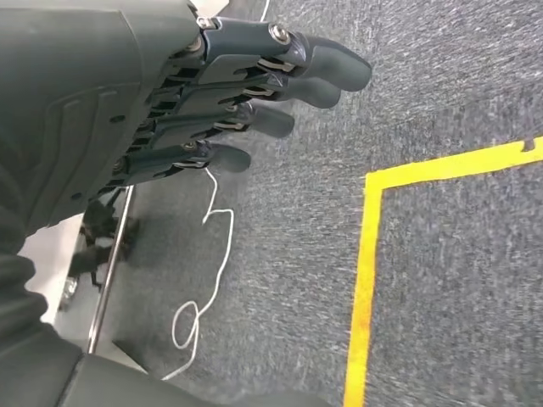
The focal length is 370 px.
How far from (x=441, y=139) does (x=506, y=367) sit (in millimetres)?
296

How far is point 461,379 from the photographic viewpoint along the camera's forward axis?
425 millimetres

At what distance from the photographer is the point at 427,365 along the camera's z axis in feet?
1.502

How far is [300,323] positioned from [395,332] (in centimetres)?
19.7

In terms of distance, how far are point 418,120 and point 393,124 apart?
0.138ft

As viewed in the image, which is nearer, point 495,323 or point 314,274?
point 495,323

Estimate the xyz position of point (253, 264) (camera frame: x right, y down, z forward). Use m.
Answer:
(-0.038, 0.130, 0.778)

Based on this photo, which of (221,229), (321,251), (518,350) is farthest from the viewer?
(221,229)

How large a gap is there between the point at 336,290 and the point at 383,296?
9.5 cm

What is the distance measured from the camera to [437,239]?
480mm

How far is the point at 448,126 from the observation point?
505 millimetres

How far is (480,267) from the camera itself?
43.3 cm

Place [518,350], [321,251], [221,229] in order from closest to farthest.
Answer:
[518,350] → [321,251] → [221,229]

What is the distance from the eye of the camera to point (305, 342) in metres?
0.637

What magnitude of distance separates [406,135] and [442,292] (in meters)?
0.238

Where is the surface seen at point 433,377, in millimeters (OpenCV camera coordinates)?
(202, 218, 449)

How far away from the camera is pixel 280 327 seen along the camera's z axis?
0.688 m

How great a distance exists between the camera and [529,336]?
382mm

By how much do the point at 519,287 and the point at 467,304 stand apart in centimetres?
6.3

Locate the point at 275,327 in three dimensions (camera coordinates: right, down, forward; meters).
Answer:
(0.007, 0.237, 0.698)

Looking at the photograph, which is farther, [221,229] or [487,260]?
[221,229]

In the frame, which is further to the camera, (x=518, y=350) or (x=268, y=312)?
(x=268, y=312)

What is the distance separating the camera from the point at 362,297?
0.553m
